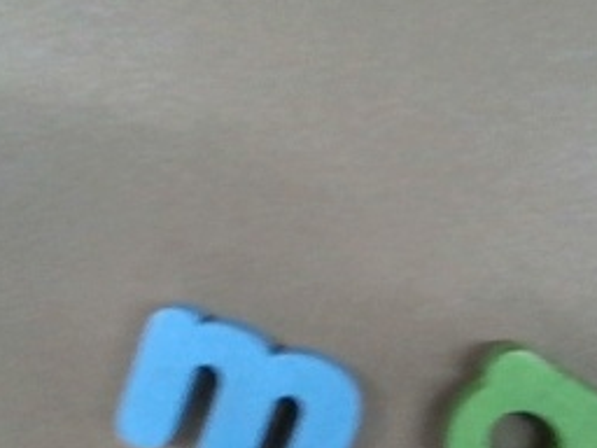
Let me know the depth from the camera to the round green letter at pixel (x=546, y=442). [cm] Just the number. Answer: 14.4
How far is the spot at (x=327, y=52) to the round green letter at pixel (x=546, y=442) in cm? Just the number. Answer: 7.1
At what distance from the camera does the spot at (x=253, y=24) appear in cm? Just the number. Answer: 14.7
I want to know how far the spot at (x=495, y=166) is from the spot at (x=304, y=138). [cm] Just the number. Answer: 3.0
